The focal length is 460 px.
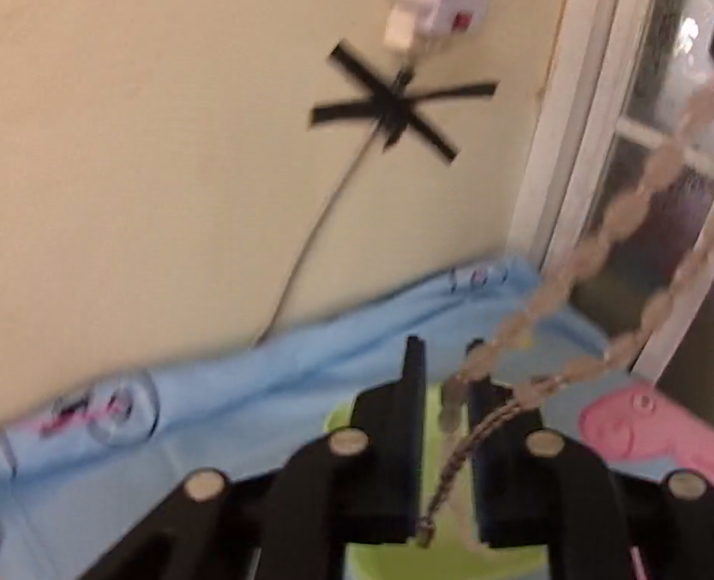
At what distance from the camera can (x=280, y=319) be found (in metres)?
0.46

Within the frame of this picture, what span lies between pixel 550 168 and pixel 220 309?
1.456 ft

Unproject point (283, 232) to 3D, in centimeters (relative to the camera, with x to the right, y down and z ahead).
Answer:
(-6.6, -5.0, 41.1)

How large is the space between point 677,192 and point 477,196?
26.2 cm

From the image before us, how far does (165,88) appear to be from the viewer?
0.923ft

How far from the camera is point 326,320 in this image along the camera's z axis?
0.47m

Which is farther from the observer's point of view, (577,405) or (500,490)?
(577,405)

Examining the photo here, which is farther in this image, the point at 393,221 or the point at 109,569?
the point at 393,221

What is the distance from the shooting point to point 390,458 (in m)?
0.08

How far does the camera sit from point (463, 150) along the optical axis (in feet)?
1.62

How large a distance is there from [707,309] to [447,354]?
1.089 feet

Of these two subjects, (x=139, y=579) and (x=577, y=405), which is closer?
(x=139, y=579)

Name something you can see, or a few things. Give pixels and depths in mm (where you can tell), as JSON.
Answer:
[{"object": "pale pink bead necklace", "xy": [629, 215]}, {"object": "light blue cartoon cloth", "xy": [83, 492], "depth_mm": 314}]

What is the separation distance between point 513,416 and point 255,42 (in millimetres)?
315

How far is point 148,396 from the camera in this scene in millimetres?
368

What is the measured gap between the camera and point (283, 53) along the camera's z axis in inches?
12.53

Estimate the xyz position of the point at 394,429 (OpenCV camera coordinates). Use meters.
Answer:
(0.007, 0.027, 0.088)

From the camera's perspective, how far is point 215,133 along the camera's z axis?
0.32 meters
